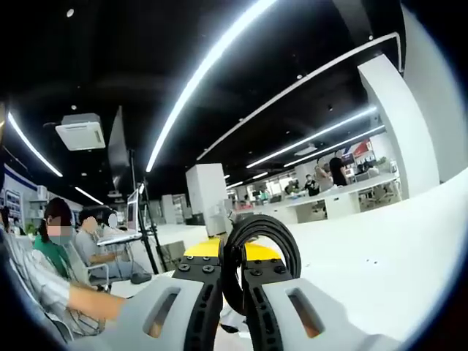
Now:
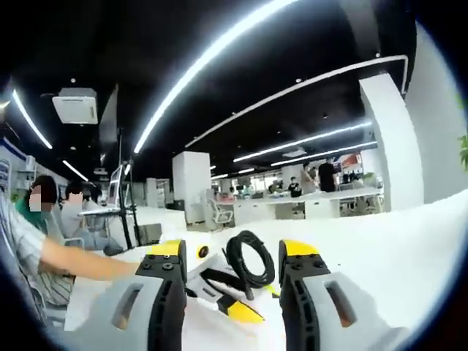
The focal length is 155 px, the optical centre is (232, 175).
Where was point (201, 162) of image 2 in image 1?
[214, 173]
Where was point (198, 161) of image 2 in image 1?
[211, 173]
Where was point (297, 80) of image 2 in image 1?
[298, 77]
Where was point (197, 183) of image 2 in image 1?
[213, 194]
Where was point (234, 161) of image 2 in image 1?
[247, 167]
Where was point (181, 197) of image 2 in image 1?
[199, 211]
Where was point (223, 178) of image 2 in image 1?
[238, 185]
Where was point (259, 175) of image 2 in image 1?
[274, 178]
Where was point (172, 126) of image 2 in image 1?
[180, 141]
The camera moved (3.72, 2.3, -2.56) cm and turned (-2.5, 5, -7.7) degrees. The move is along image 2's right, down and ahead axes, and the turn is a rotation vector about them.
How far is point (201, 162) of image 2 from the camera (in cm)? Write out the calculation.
Match in image 1: (214, 173)
Lens distortion: small
Corrected for the turn = (214, 173) rotated by (2.5, -5, 7.7) degrees = (201, 163)
Shift in y = 163 - 162 = 1 px, too small to triangulate
Depth by eye ≈ 527.6 cm
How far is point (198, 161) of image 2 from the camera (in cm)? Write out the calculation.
Match in image 1: (211, 173)
Lens distortion: small
Corrected for the turn = (211, 173) rotated by (2.5, -5, 7.7) degrees = (198, 162)
Shift in y = 162 - 161 = 1 px, too small to triangulate
Depth by eye ≈ 522.5 cm
